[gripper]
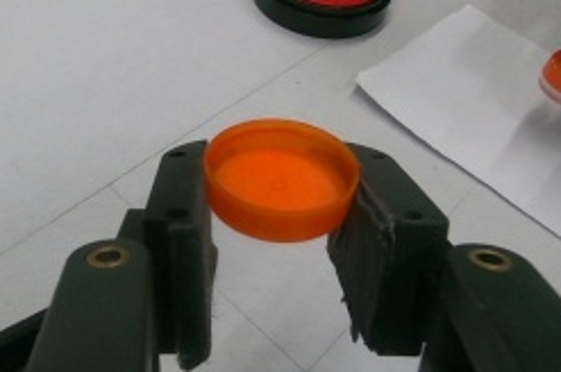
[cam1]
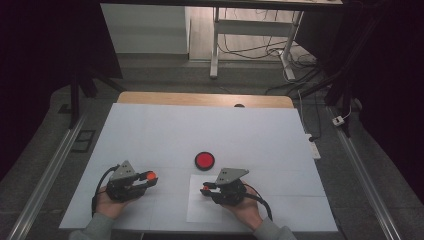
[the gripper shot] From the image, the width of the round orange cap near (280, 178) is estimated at 1.2 in.
